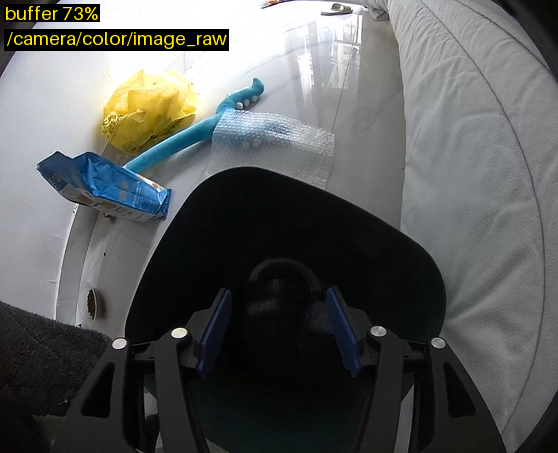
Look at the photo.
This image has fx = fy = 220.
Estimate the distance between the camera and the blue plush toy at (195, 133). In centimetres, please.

Estimated at 49.2 cm.

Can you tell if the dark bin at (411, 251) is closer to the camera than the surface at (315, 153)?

yes

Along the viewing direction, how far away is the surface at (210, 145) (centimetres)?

The depth is 52.6 cm.

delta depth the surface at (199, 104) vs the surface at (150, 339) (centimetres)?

The surface at (199, 104) is 44.1 cm farther back.

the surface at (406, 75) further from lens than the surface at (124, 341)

yes

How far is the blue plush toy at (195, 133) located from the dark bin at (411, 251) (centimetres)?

roughly 55.7 cm

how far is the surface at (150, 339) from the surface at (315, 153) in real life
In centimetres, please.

That's roughly 45.6 cm.

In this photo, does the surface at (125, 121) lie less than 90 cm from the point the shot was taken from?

yes

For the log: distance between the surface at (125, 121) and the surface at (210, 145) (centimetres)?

Close to 29.2 cm.

